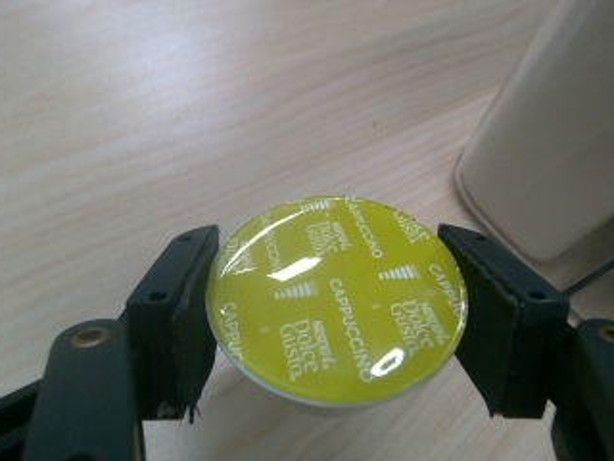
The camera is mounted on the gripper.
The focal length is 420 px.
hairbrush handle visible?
nope

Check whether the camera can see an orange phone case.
nope

Estimate how far the point at [377, 45] lies from the pale wooden worktop seen at [75, 116] in the physical scene.
approximately 18.6 cm

